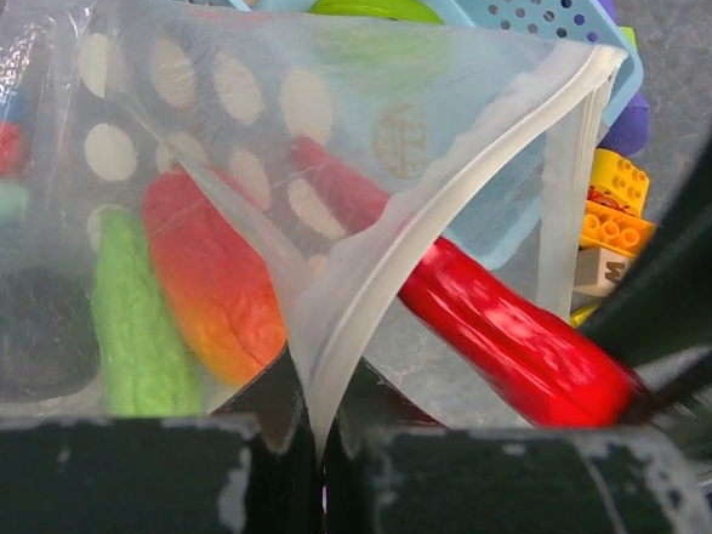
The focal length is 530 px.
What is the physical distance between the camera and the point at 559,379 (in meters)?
0.131

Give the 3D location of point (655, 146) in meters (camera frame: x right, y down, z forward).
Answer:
(0.268, -0.109, 0.481)

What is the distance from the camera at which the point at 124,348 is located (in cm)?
21.6

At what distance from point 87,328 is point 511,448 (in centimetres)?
24.0

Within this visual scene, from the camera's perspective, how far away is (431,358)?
14.19 inches

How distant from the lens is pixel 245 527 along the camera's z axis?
1.34 inches

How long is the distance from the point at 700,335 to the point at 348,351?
0.121 m

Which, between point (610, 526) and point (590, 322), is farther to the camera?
point (590, 322)

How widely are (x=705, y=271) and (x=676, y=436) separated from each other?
0.145 ft

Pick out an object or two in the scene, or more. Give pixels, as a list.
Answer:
- bag (206, 77)
- zipper strip (462, 185)

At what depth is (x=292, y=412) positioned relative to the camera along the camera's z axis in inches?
3.21

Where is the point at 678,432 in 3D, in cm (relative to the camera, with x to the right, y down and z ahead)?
(8.2, 4.2, 13.7)

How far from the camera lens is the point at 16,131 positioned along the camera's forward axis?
236 mm

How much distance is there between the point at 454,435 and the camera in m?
0.034

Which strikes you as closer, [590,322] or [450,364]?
[590,322]

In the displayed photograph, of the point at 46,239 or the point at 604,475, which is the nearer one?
the point at 604,475

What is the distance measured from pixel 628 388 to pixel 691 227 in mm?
44

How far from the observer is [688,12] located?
529 millimetres
